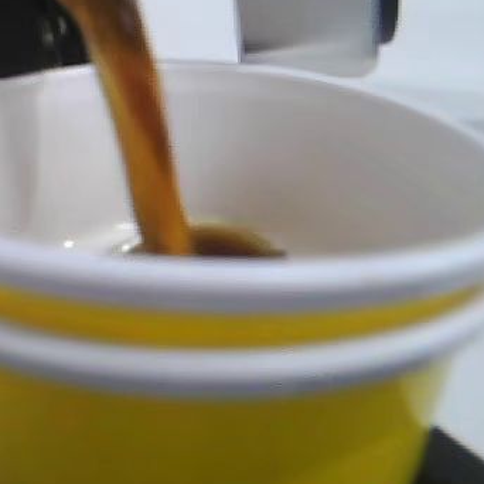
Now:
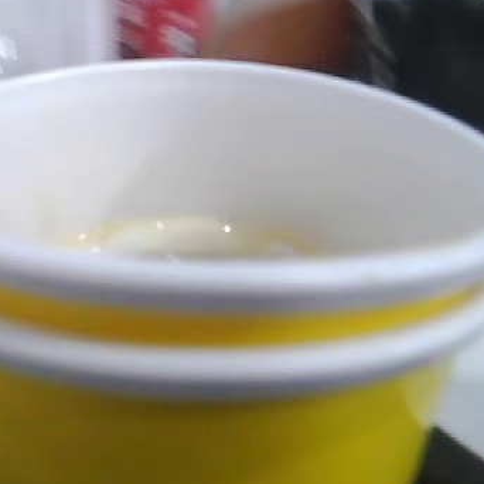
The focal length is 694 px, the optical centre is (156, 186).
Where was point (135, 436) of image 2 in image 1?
moved
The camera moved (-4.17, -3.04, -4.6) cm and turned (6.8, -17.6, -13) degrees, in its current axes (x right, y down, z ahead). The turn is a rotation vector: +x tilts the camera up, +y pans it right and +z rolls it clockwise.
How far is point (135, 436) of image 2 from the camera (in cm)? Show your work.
Same point in image 1: it moved, so can't triangulate
Depth ≈ 5.5 cm
